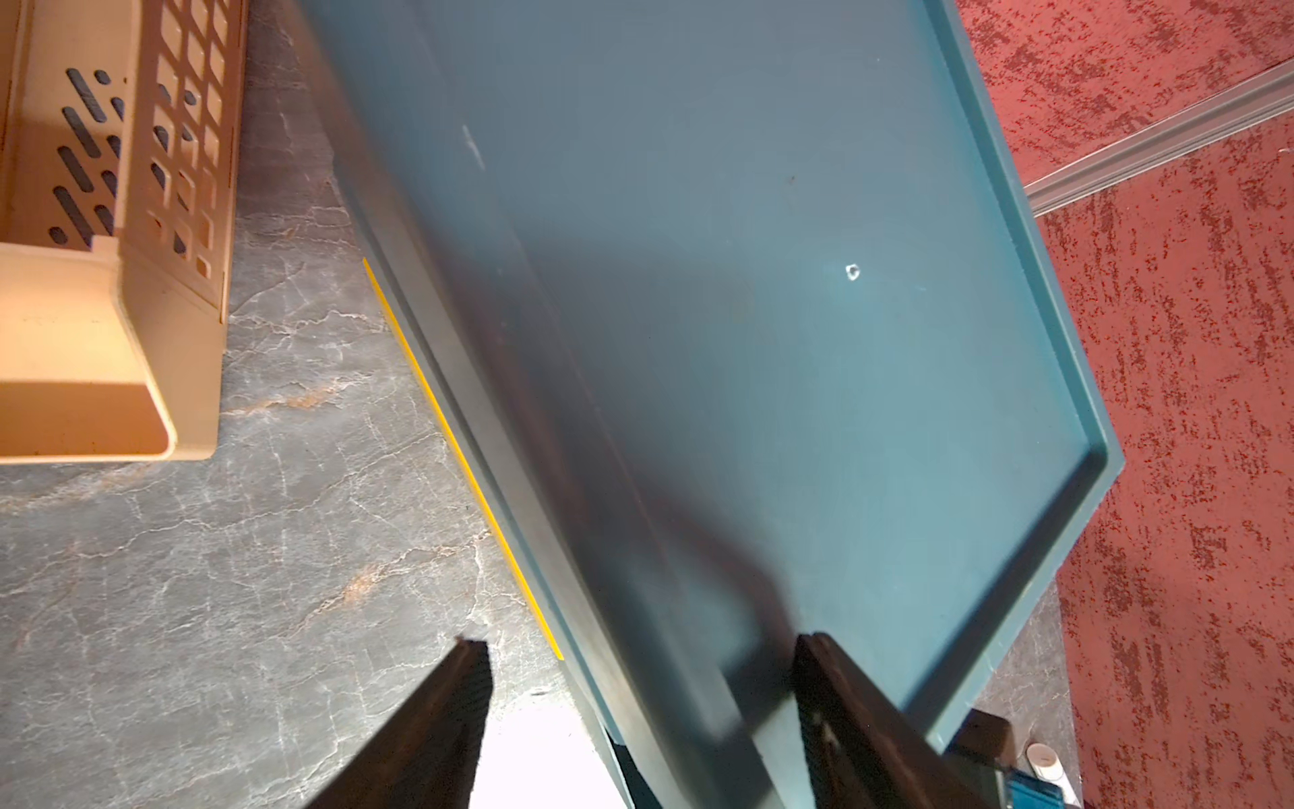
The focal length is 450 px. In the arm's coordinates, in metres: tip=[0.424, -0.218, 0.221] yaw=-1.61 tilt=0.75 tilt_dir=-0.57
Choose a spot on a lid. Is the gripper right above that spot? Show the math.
Lid: pixel (770, 280)
Spot straight below the gripper: (642, 658)
Gap right in the image ~ 0.026 m
Gap up in the image ~ 0.078 m
Image right, in the arm's axes = (cos(yaw), sin(yaw)) = (cos(-1.61), sin(-1.61)) = (-0.039, -0.999)
Image up, in the arm's axes = (-sin(yaw), cos(yaw)) = (0.999, -0.039)
Move = gap right * image right + gap up * image up = 0.026 * (-0.039, -0.999) + 0.078 * (0.999, -0.039) = (0.077, -0.029) m
New position = tip + move = (0.424, -0.218) + (0.077, -0.029) = (0.501, -0.247) m
Length of the move = sqrt(0.077**2 + (-0.029)**2) = 0.082 m
Lined up (within 0.02 m)? 0.082 >= 0.02, so no
